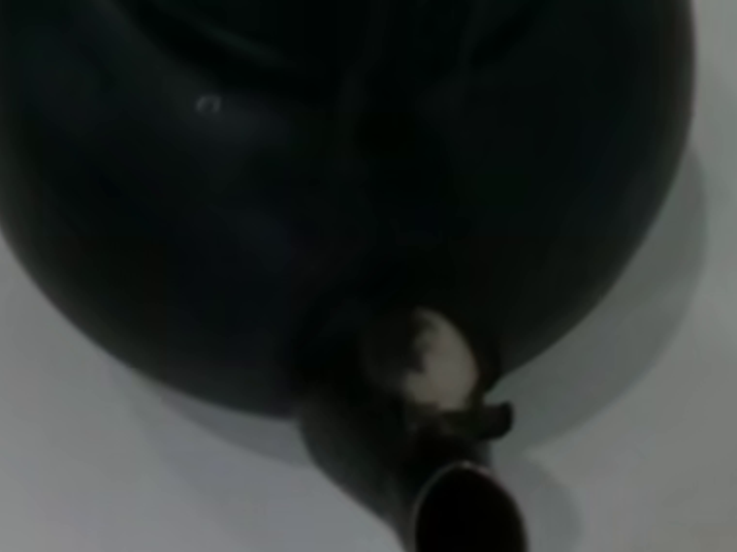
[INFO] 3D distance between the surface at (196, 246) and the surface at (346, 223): 0.02 meters.
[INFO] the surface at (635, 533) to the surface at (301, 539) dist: 0.06 meters.
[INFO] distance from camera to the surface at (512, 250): 0.18 meters.
